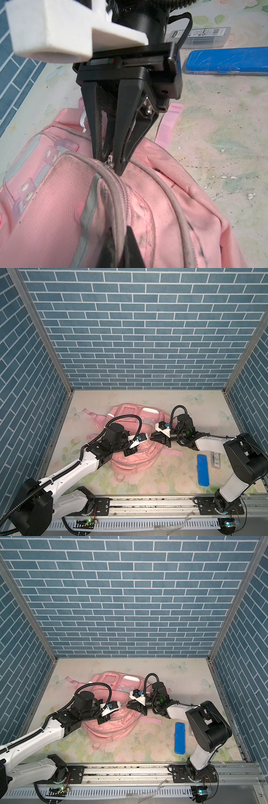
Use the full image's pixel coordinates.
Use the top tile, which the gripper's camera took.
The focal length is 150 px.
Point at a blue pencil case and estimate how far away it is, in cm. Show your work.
Position in the image: (234, 59)
Edges: (237, 48), (237, 74)
Apparent size = 74 − 48 = 26 px
Physical size ≈ 5.1 cm
Distance = focal length × physical size / apparent size = 150 × 5.1 / 26 = 29.4 cm
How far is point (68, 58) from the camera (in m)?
0.080
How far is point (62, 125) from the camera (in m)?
0.280
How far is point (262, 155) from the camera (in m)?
0.214
